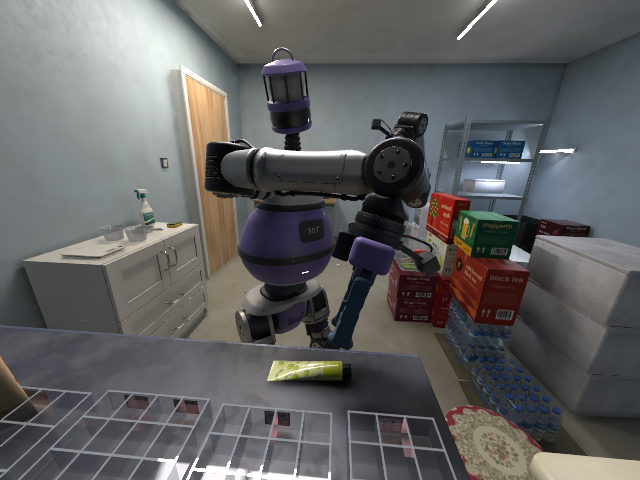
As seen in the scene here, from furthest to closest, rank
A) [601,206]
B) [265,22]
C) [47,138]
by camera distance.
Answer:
[601,206] → [265,22] → [47,138]

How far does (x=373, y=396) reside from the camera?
0.307m

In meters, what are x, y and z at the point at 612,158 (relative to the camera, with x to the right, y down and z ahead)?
(3.165, -0.882, 2.617)

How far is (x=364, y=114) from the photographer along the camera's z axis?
354.1cm

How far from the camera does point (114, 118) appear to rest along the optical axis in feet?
5.298

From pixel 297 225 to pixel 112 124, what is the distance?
1.650 meters

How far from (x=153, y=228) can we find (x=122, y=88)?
3.242 ft

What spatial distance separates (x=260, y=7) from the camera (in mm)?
2184

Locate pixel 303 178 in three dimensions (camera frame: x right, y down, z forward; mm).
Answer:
(-23, -87, 341)

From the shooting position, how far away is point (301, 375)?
0.322 m

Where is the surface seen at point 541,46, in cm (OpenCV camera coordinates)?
(253.0, -221.0, 276.3)

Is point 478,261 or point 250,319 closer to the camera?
point 250,319

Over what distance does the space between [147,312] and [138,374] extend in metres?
1.353

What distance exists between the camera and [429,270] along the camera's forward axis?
31.4 centimetres

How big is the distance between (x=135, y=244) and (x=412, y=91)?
376.3cm

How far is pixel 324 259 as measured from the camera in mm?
982

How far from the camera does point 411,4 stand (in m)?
2.093

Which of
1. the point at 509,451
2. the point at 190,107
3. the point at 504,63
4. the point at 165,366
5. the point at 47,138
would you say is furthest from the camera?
the point at 504,63

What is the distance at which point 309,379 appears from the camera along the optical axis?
0.321 metres

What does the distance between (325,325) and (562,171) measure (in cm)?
395.9

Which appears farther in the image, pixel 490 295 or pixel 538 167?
pixel 538 167

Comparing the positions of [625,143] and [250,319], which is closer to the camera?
[250,319]

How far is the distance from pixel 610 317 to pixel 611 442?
64.2 centimetres
